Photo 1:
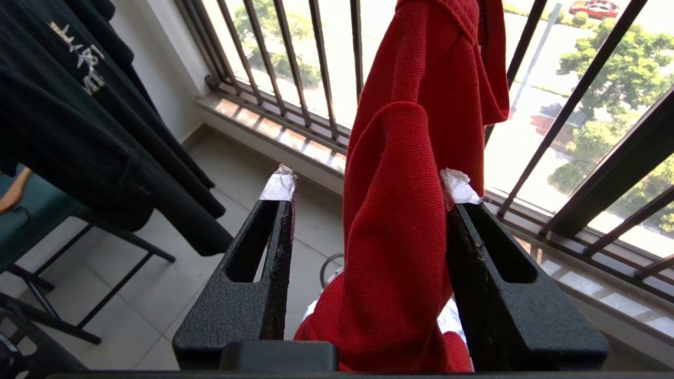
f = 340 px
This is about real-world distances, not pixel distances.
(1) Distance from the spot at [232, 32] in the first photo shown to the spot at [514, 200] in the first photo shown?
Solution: 111 cm
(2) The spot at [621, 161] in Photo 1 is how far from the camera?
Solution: 72 cm
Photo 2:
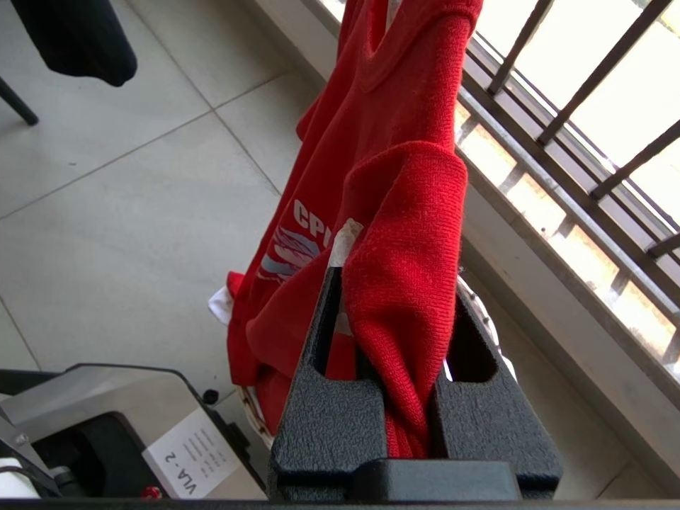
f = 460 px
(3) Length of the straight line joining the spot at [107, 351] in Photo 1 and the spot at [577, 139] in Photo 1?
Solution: 172 cm
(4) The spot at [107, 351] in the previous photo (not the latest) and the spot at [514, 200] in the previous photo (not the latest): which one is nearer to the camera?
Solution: the spot at [514, 200] in the previous photo (not the latest)
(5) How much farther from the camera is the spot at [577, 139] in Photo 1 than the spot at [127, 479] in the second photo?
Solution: 17 cm
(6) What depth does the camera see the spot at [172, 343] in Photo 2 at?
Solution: 90 cm
